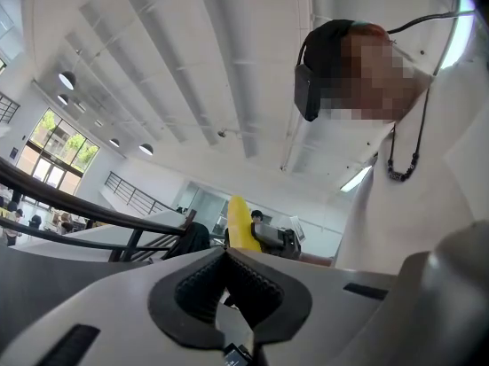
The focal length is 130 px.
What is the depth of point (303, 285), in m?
0.052
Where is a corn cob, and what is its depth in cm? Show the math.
Location: (240, 220)
Endpoints: (228, 229), (251, 222)
Span in pixels = √((251 - 228)² + (229 - 222)²) = 24 px
Actual span ≈ 4.1 cm
Depth = focal length × actual span / span in pixels = 130 × 4.1 / 24 = 22.2 cm
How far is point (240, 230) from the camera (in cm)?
20.7
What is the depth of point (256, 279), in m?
0.069
